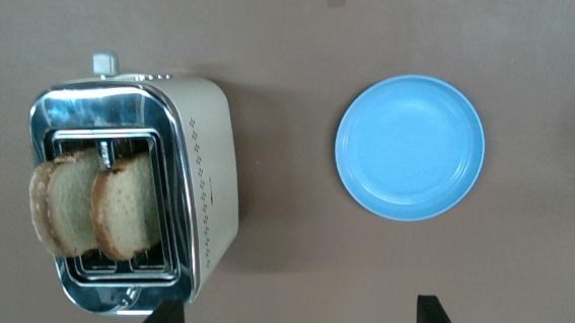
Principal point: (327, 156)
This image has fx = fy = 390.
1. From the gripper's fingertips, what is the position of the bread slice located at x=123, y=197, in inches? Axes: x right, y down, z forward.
(-7.2, -0.9, 8.1)
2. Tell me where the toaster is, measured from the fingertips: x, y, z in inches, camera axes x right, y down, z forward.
(-7.3, -3.9, 8.0)
